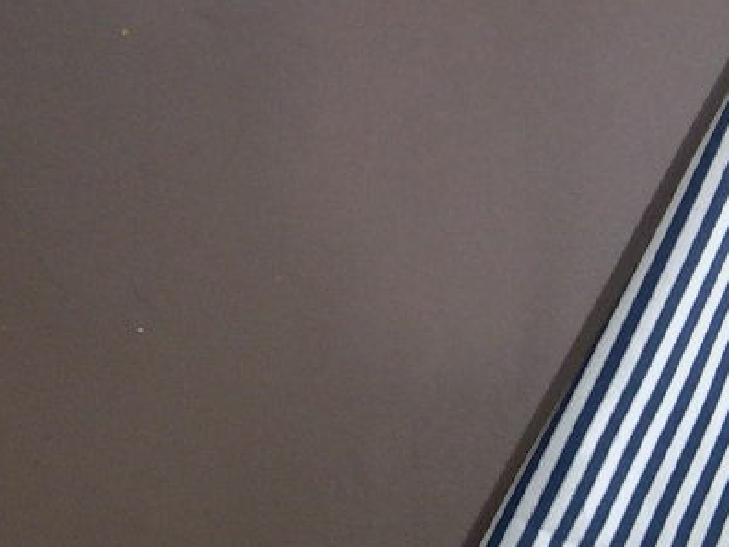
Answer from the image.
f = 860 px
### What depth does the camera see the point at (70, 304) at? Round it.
19cm.

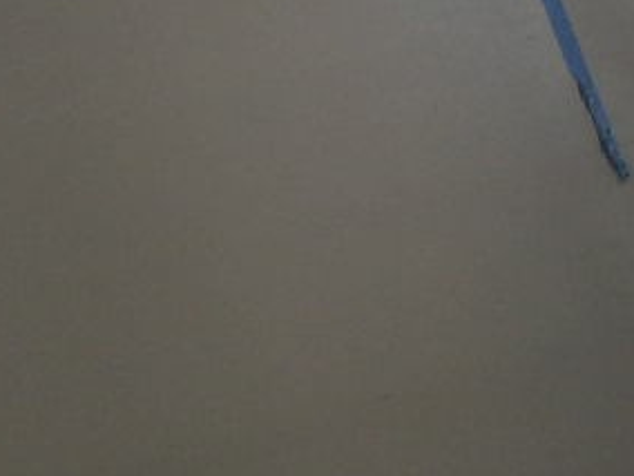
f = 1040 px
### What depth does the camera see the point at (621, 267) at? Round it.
50cm.

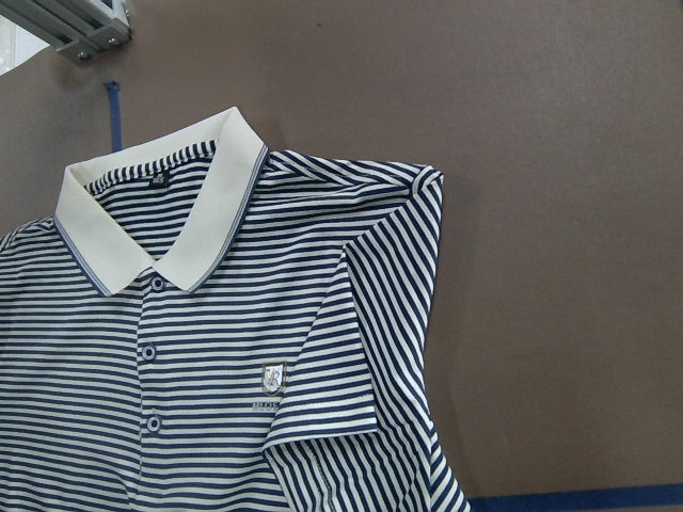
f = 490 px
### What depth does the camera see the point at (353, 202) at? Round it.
31cm.

